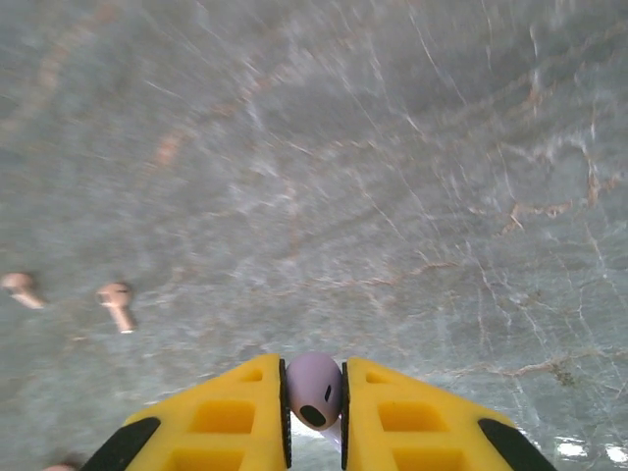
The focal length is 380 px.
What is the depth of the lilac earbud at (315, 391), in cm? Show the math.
Real size ≈ 1.7 cm
Opposite edges: (313, 352), (317, 430)
Apparent size = √((317 - 313)² + (430 - 352)²) = 78 px
Distance = focal length × real size / apparent size = 380 × 1.7 / 78 = 8.3 cm
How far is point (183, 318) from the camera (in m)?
0.23
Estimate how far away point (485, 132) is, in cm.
17.1
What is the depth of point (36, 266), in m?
0.27
